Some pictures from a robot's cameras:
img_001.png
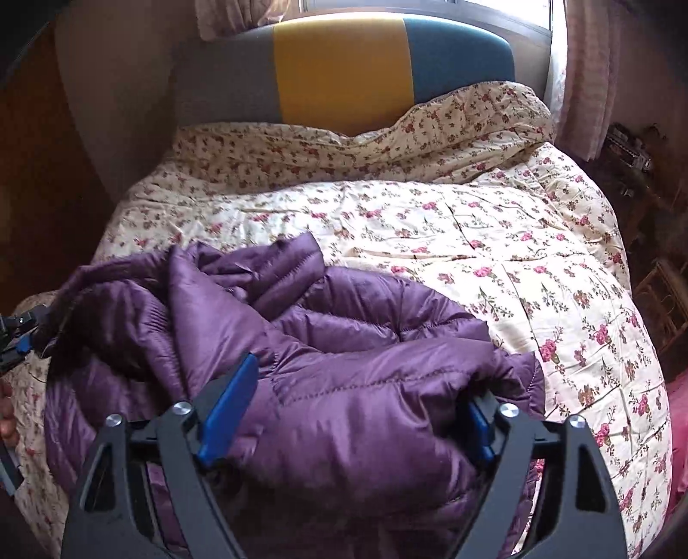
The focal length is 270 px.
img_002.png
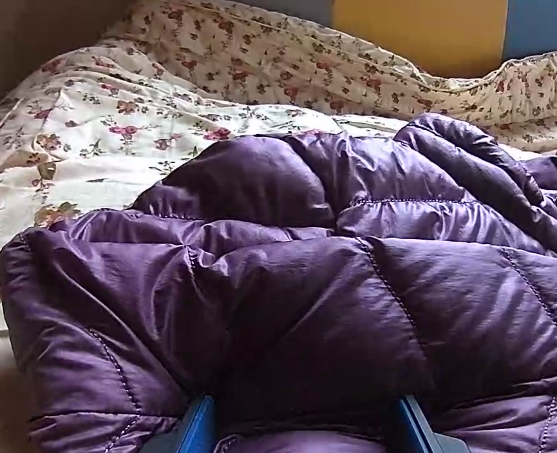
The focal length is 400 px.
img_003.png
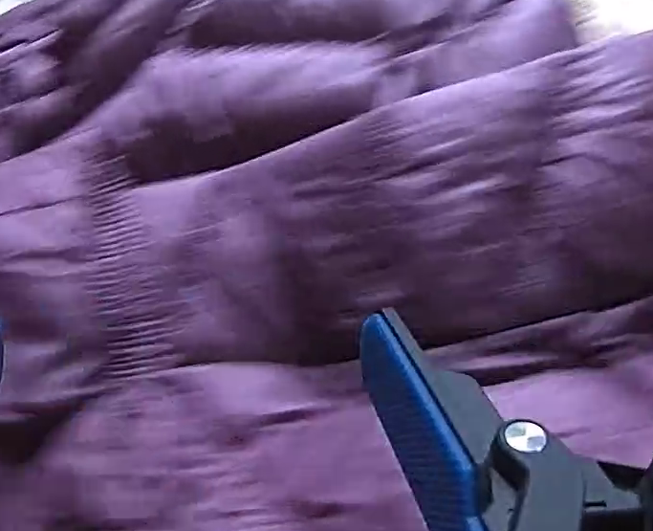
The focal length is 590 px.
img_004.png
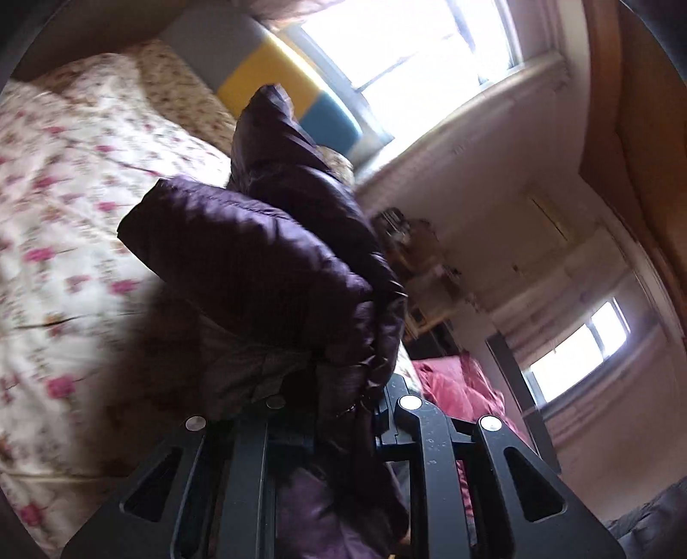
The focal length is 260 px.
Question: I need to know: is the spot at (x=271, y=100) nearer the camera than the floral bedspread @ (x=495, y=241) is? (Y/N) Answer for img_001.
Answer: N.

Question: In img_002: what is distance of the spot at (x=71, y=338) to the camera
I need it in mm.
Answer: About 96 mm.

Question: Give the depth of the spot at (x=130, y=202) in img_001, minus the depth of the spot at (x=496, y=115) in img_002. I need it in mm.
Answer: -237 mm.

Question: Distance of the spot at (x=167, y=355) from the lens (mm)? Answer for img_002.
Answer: About 104 mm.

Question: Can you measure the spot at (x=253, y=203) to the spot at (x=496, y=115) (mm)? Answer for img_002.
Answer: About 790 mm.

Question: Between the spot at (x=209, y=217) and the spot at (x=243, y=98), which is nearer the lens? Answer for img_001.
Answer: The spot at (x=209, y=217).

